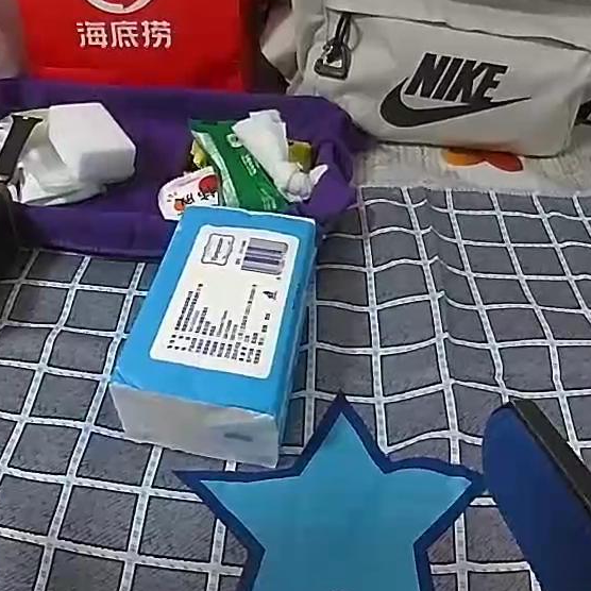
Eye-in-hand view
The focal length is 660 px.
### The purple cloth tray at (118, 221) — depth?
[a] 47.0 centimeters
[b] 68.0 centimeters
a

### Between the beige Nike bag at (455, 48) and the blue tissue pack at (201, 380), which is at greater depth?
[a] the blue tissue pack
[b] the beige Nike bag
b

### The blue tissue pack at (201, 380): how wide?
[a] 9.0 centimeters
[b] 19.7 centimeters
a

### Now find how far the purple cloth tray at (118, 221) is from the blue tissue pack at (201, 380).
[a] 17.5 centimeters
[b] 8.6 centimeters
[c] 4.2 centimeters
a

